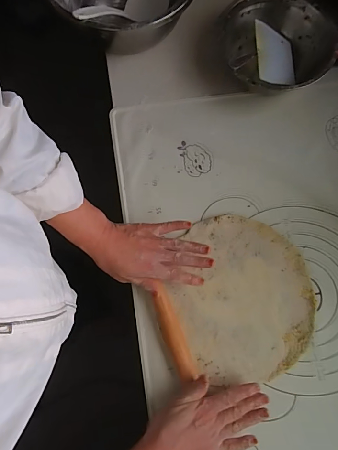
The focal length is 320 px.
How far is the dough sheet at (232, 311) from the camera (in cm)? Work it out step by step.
Opposite edges: (230, 214), (230, 384)
Actual size ~ 25.2 cm
Apparent size = 384 - 214 = 170 px
Depth = focal length * actual size / apparent size = 320 * 25.2 / 170 = 47.4 cm
